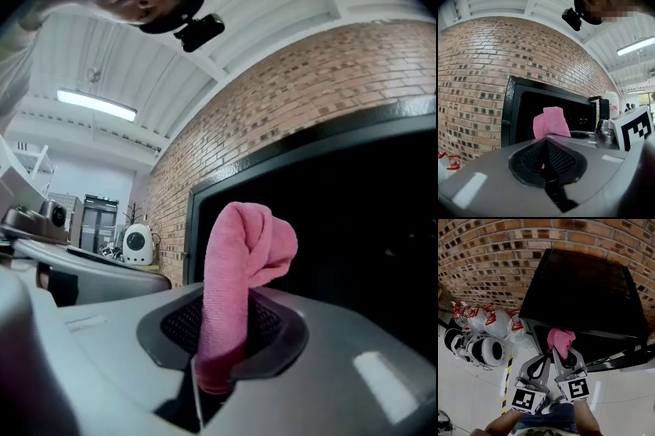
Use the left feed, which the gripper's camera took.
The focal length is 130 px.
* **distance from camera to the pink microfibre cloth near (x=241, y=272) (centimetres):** 7.7
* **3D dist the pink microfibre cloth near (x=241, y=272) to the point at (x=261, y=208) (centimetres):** 5.2
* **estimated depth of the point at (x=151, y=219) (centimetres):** 176.2
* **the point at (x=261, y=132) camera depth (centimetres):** 56.0
